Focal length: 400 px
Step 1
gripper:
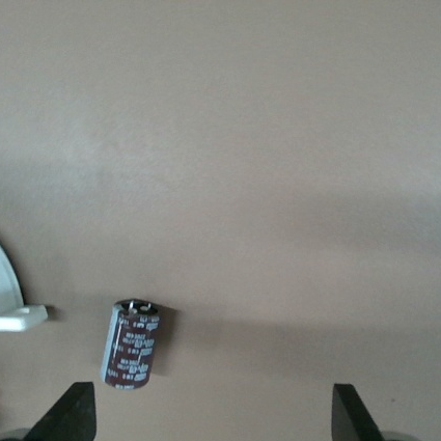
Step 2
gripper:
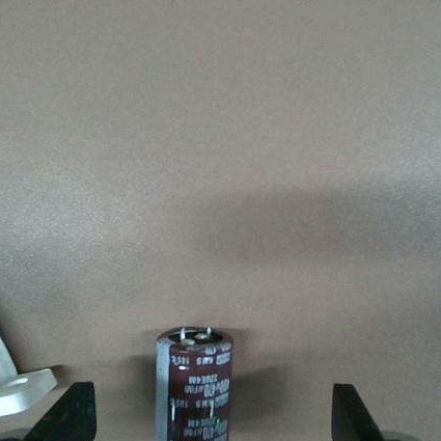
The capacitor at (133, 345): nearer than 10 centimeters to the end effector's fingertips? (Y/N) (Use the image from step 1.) Y
